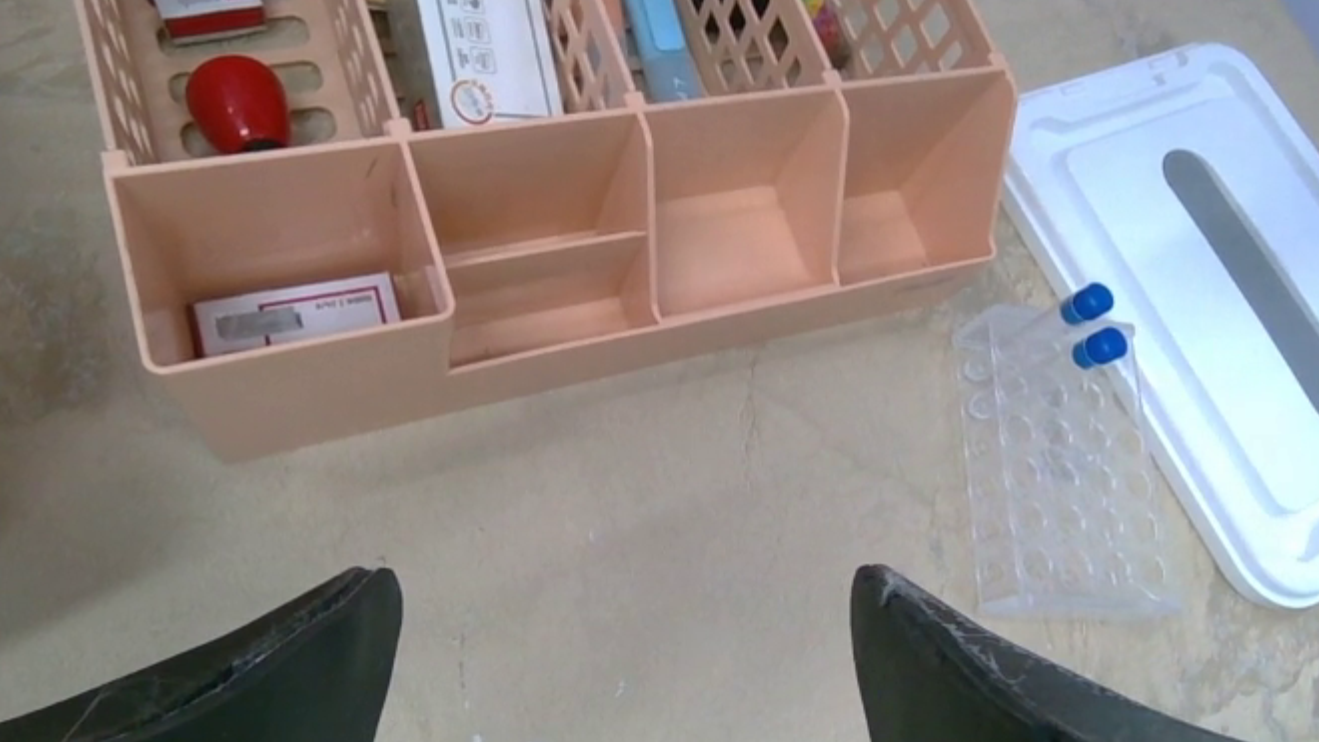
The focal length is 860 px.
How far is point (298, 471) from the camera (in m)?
0.313
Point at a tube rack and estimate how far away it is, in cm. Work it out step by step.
Pixel: (1066, 465)
Opposite edges: (1051, 339), (1078, 614)
Apparent size = √((1078 − 1051)² + (614 − 339)²) = 276 px
True size ≈ 13.2 cm
Depth = focal length × true size ÷ apparent size = 860 × 13.2 ÷ 276 = 41.1 cm
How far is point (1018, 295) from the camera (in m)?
0.428
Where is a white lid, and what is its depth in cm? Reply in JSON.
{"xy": [1116, 195], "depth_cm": 44.5}
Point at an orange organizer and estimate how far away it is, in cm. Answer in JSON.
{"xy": [566, 345], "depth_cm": 30.9}
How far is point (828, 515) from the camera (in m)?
0.363
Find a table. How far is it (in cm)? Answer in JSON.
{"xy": [644, 555], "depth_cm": 33.7}
